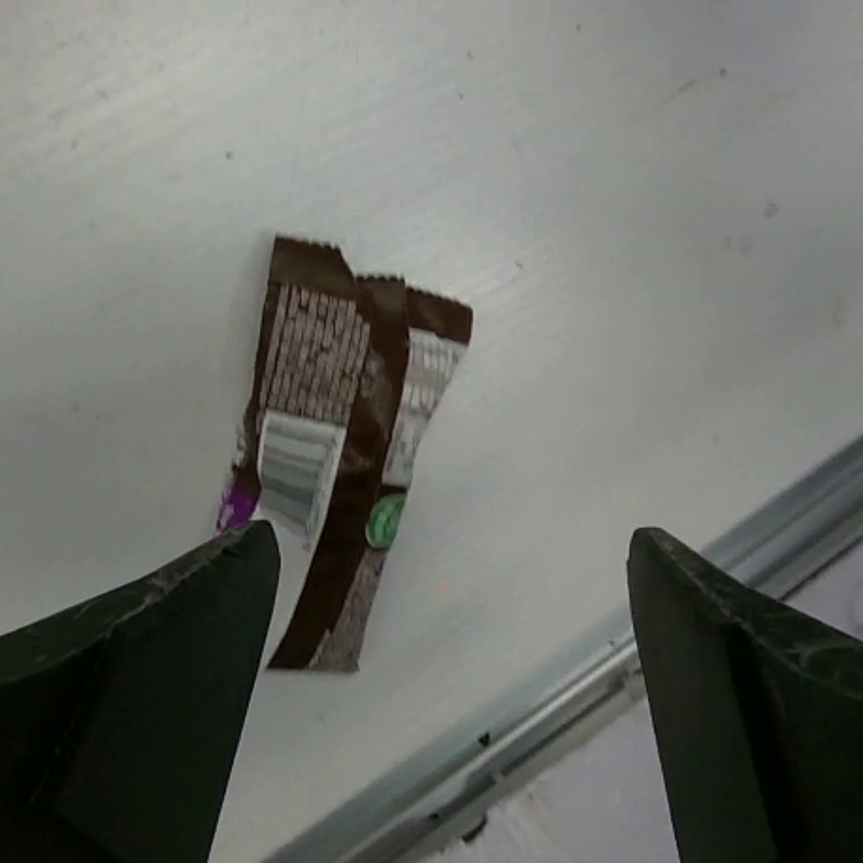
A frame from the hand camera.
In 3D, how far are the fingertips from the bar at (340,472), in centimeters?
I estimate 6 centimeters.

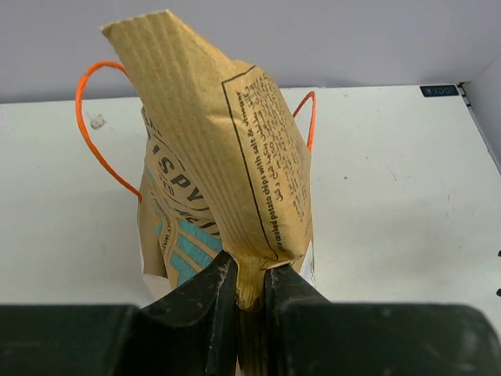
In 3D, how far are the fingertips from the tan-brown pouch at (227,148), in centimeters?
I estimate 6 centimeters.

